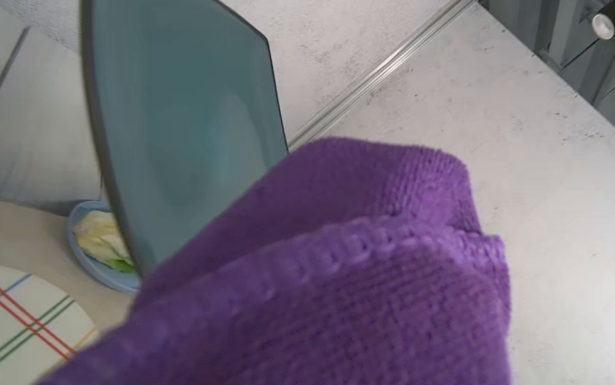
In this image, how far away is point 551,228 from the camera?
0.701m

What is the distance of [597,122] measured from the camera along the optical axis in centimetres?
69.2

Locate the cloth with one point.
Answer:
[303, 322]

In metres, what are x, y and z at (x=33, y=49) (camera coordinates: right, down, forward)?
(-0.369, -0.189, 0.628)

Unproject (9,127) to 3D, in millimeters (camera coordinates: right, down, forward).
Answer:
(-422, -92, 673)

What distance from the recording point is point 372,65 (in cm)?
91.7

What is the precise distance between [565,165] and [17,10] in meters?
0.914

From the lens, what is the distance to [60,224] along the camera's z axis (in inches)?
30.38

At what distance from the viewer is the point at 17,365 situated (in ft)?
1.547

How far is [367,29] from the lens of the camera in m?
0.834

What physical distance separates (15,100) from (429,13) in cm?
77.1

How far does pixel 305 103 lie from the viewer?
927 mm

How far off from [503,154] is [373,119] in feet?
0.994

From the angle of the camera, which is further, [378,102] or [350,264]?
[378,102]

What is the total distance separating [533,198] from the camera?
2.373ft

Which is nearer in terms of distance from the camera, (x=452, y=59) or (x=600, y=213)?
(x=600, y=213)

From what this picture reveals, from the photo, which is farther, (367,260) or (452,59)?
(452,59)

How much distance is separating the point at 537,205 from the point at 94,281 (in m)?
0.813

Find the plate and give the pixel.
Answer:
(181, 110)
